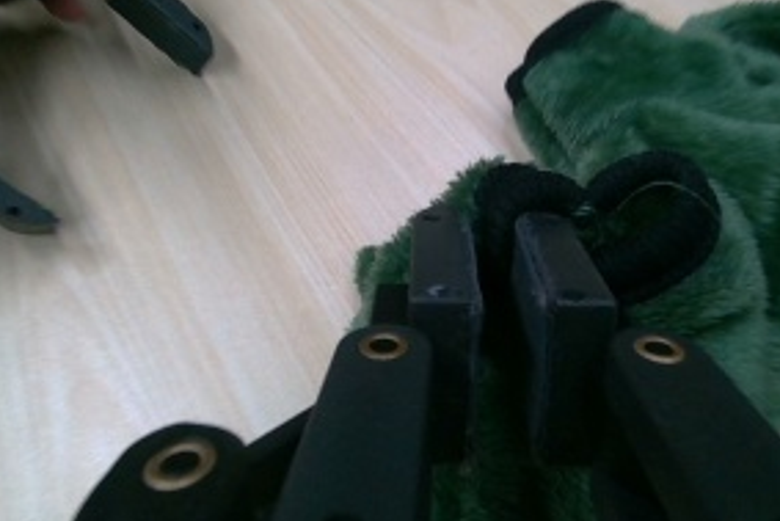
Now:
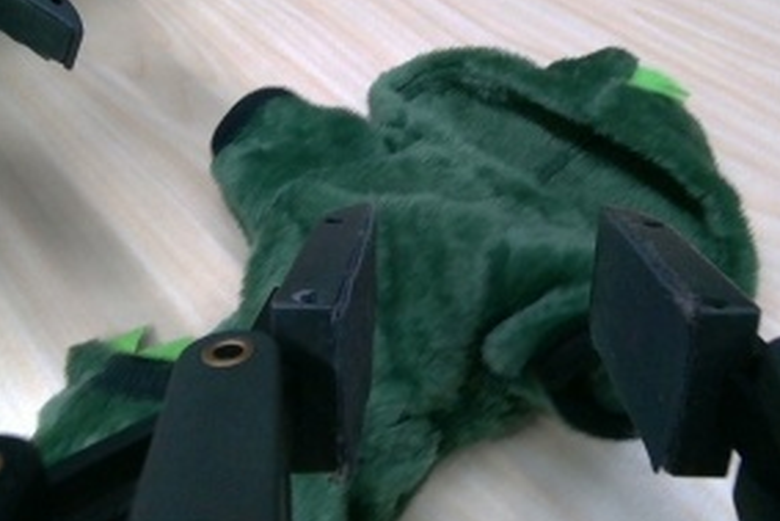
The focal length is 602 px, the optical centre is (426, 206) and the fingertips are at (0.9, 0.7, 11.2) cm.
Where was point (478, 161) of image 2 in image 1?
out of view
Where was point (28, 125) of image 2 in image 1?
[279, 18]
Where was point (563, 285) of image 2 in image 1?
out of view
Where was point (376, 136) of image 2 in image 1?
[733, 68]
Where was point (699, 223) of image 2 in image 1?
out of view
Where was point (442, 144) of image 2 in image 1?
out of view
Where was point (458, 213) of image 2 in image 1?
out of view
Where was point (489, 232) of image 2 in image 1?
out of view
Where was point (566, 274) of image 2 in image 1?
out of view
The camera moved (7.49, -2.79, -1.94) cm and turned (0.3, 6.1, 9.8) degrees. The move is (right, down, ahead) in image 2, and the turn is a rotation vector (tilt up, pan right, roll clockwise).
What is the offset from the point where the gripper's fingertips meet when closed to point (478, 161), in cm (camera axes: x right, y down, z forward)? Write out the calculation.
Same point in image 1: out of view, so can't triangulate
Estimated depth ≈ 19.5 cm
Right of the camera = (x - centre x) · depth / focal length = (478 - 426) · 19.5 / 602 = 1.7 cm
Down from the camera = (y - centre y) · depth / focal length = (161 - 206) · 19.5 / 602 = -1.5 cm
Offset = (right, down, depth) - fingertips = (1.7, -1.5, 19.5) - (0.9, 0.7, 11.2) = (0.8, -2.2, 8.3) cm
Between the fingers? no
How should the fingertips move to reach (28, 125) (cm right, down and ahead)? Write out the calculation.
Same point in image 1: (279, 18)
Lens distortion: small
Corrected for the turn = (279, 18) rotated by (-0.3, -6.1, -9.8) degrees = (178, 49)
Shift in x = 178 - 28 = 150 px
Pixels from centre = 178 - 426 = -248 px
Depth = (focal length · move right - pixels from centre · move ahead) / shift = (602 · 7.49 - (-248) · (-1.94)) / 150 = (4508.98 - 481.12) / 150 = 4027.86 / 150 = 26.9 cm
Right of the camera ≈ -18.0 cm
Down from the camera ≈ -3.7 cm
Offset = (right, down, depth) - fingertips = (-18.0, -3.7, 26.9) - (0.9, 0.7, 11.2) = (-18.9, -4.4, 15.7) cm
Between the fingers? no
